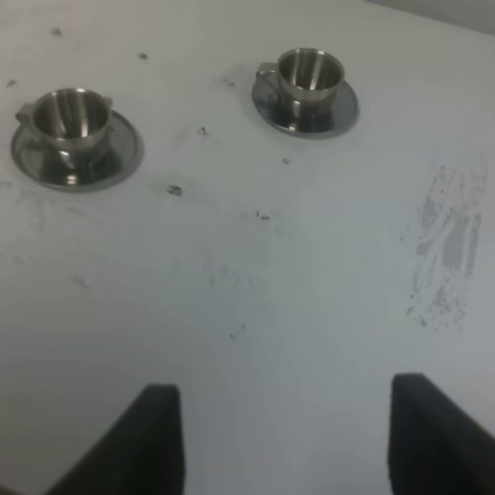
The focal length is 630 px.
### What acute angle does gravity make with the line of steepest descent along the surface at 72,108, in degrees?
40

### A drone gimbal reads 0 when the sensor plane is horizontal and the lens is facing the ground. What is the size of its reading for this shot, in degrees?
39

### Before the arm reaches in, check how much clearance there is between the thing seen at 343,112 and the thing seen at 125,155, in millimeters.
106

